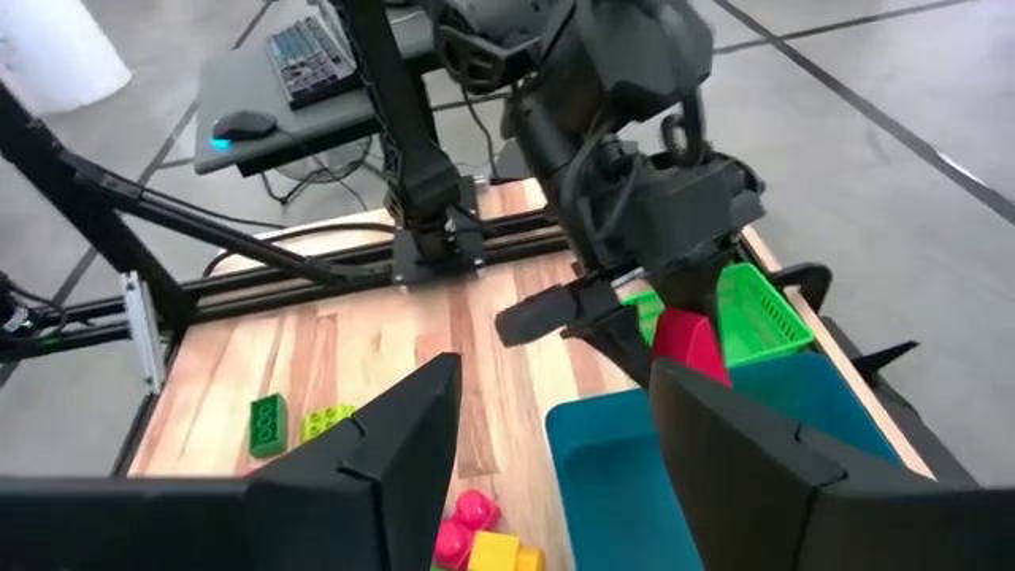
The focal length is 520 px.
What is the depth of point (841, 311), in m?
1.566
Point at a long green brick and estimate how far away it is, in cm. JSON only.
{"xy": [270, 419], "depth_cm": 54.8}
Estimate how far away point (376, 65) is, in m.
0.506
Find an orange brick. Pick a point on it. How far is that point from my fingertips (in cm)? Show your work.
Where the fingertips would meet: at (558, 377), depth ≈ 10.9 cm
Orange brick: at (495, 546), depth ≈ 41.7 cm
Ahead = object depth - fingertip depth = 41.7 - 10.9 = 30.8 cm
Right of the fingertips ≈ -2.1 cm
Down from the fingertips ≈ 19.0 cm
Straight-line distance = sqrt(ahead^2 + right^2 + down^2) = sqrt(30.8^2 + (-2.1)^2 + 19.0^2) = 36.2 cm
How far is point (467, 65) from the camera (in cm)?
29.9
